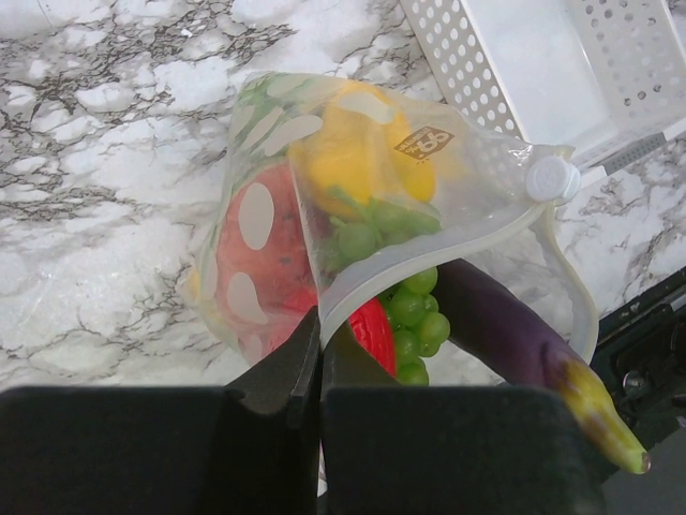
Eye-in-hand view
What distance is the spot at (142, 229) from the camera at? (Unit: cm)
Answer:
32.6
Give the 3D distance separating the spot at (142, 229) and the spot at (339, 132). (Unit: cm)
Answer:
20.5
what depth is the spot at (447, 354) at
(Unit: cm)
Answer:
39.6
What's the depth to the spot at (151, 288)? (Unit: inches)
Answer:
12.8
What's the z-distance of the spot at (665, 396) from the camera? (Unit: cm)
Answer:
46.5
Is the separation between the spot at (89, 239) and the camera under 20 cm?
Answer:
No
